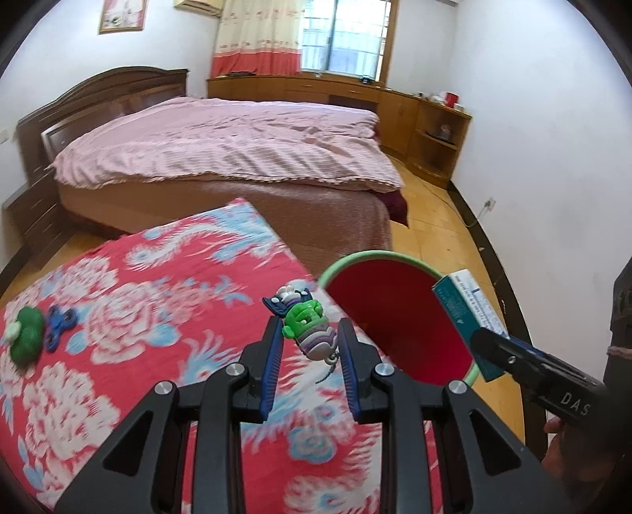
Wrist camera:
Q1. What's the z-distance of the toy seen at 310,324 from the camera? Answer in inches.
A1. Estimated at 4.6 inches.

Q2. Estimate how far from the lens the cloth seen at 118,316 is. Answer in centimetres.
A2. Depth: 20.8 centimetres.

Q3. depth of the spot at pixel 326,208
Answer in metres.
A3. Approximately 0.685 metres.

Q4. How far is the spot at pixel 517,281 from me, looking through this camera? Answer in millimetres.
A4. Its depth is about 928 millimetres.

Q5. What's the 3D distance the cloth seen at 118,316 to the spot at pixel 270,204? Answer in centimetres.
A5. It comes to 55.2 centimetres.

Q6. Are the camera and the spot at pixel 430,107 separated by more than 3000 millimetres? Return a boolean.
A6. False

